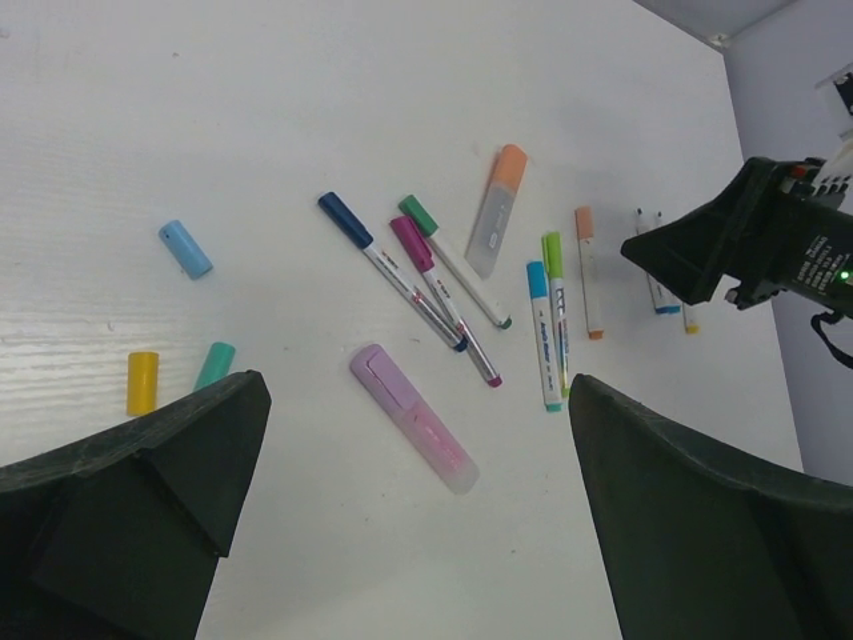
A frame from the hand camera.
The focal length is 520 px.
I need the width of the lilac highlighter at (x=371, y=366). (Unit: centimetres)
2.3 cm
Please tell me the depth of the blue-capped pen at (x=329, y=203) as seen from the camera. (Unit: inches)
12.7 in
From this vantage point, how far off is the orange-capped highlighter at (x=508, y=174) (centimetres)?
41.1 cm
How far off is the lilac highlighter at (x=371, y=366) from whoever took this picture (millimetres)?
313 mm
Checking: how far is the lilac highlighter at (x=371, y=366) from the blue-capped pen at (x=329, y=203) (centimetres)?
10.4 cm
